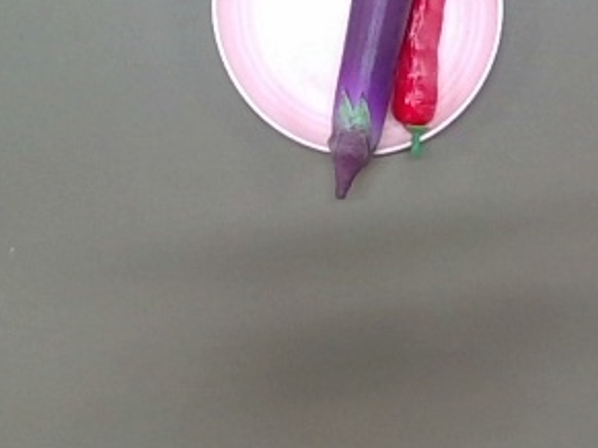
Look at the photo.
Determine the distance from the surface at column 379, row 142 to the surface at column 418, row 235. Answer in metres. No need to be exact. 0.08 m.
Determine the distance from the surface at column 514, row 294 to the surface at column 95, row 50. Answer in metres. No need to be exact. 0.35 m.
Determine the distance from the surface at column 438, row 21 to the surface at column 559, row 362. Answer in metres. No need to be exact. 0.28 m.
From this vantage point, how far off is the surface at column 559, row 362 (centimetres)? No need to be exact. 60 cm.
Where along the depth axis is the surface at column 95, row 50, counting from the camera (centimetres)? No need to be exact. 59 cm.
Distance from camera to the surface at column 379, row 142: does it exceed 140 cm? No.
